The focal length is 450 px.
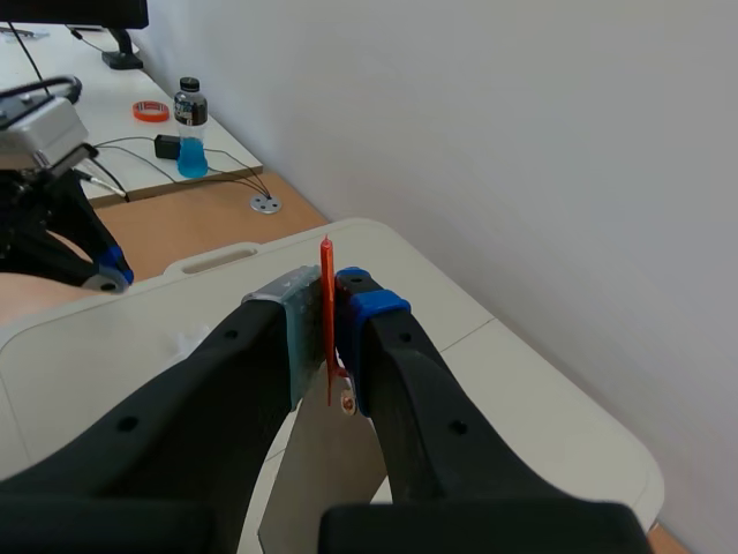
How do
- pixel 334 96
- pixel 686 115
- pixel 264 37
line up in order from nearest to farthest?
pixel 686 115 → pixel 334 96 → pixel 264 37

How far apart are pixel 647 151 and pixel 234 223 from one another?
0.79m

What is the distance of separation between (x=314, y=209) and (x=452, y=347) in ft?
2.09

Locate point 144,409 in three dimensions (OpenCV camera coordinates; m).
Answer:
(-0.034, 0.020, 0.067)

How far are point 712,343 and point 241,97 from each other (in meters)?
1.15

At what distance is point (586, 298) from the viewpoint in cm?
67.7

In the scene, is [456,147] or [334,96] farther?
[334,96]

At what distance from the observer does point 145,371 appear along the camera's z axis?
456mm

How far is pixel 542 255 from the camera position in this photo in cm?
70.8

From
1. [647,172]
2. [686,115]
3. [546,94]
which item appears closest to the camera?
[686,115]

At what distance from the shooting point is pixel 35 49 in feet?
4.47

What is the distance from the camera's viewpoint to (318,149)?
3.360ft

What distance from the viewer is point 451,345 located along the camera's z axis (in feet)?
1.89

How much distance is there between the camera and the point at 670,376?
621 millimetres

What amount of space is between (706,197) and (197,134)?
0.97 metres

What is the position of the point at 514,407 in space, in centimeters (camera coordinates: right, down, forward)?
(16.3, 15.7, 52.8)

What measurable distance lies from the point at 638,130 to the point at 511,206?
0.21 m

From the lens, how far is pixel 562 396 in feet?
1.83

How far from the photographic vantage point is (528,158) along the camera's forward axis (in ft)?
2.21

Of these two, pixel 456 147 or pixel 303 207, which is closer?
pixel 456 147

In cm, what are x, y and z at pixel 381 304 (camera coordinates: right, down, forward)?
(0.1, 0.7, 10.2)

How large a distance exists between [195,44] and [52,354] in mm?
1121

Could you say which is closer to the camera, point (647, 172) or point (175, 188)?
point (647, 172)
